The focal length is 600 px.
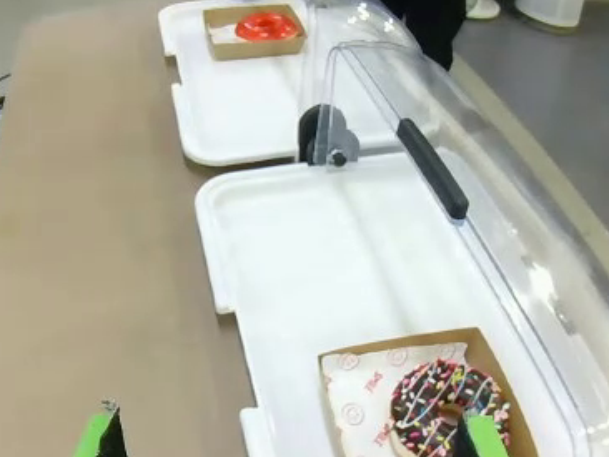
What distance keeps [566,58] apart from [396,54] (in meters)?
2.715

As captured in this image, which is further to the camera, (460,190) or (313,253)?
(313,253)

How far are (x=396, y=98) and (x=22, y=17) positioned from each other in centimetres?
325.8

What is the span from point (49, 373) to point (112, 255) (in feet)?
0.476

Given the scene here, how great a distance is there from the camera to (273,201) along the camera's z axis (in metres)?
0.628

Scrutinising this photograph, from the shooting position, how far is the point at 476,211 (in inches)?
14.24

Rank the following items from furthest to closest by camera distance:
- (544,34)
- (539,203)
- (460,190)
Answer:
(544,34) → (539,203) → (460,190)

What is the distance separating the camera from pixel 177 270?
568 millimetres

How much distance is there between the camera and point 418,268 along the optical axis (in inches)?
22.61

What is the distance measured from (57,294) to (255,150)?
268mm

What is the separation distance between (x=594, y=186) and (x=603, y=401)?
6.684 ft

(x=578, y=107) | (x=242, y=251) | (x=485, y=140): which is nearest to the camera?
(x=485, y=140)

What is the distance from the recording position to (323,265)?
1.877 feet

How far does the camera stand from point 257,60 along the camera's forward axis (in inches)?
33.70

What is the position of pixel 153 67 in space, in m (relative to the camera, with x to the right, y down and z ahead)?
(-0.219, -0.242, 0.855)

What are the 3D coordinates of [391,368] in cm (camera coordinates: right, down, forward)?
(7.1, 11.1, 47.1)

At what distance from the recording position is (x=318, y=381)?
0.480m

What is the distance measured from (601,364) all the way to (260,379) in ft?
0.885

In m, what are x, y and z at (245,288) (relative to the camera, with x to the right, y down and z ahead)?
(-0.054, 0.055, 0.547)

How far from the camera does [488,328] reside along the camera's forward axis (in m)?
0.527

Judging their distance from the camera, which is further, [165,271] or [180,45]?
[180,45]

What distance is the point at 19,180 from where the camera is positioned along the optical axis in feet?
2.177

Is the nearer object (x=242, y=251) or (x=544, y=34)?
(x=242, y=251)
